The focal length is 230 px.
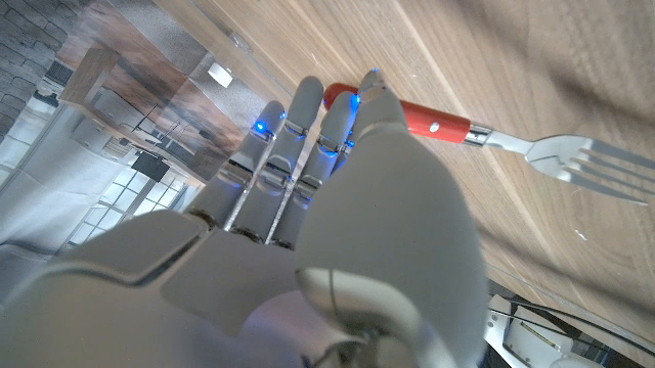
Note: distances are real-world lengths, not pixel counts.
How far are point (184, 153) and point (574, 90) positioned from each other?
31.24 inches

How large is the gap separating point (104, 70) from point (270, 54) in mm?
513

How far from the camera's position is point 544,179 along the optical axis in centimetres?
21.5

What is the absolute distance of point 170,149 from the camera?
26.29 inches

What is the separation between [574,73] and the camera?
0.426 feet

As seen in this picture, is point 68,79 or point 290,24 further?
point 68,79

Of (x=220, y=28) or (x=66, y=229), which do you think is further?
(x=66, y=229)

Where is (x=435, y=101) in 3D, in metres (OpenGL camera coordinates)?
(0.110, 0.080, -0.222)

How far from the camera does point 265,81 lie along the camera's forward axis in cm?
53.0

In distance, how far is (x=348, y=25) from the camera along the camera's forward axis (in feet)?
0.692

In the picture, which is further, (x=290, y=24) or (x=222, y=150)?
(x=222, y=150)

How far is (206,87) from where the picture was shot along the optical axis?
0.652 metres

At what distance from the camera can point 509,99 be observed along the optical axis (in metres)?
0.169

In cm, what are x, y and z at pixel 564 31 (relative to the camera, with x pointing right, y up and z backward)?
(12.5, 7.6, -11.7)

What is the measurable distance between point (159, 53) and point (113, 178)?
0.340m

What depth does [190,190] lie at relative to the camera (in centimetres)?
71.3

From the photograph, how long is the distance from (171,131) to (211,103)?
13.3 cm
